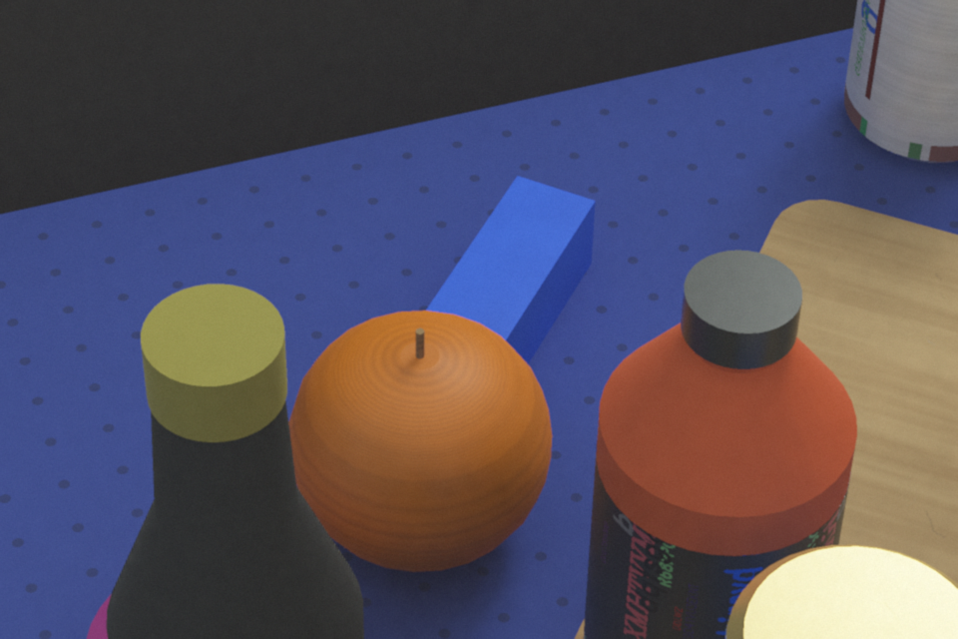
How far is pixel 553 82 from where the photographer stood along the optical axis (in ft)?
3.75

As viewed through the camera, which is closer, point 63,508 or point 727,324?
point 727,324

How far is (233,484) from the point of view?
0.56 metres

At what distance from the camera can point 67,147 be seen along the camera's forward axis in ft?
3.53

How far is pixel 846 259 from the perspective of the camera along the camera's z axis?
0.90 m

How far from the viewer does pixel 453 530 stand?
2.510ft

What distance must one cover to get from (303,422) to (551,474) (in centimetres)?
9.6

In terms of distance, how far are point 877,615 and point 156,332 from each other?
0.651 feet

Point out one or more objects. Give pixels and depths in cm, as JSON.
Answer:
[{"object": "bottle", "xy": [714, 456], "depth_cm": 67.7}]

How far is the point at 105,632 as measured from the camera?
2.503 feet

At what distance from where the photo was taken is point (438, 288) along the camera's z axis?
2.925 ft

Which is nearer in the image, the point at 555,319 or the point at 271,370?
the point at 271,370

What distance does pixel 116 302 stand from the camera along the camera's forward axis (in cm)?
88.5

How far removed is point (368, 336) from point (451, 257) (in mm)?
129

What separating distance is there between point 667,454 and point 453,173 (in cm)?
27.2

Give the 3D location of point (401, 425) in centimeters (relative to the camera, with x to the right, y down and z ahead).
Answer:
(-2.2, 3.0, 75.6)

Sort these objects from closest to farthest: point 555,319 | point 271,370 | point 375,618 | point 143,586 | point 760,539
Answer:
point 271,370, point 143,586, point 760,539, point 375,618, point 555,319

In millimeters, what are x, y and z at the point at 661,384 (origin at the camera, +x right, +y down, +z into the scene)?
(47, 17, 684)
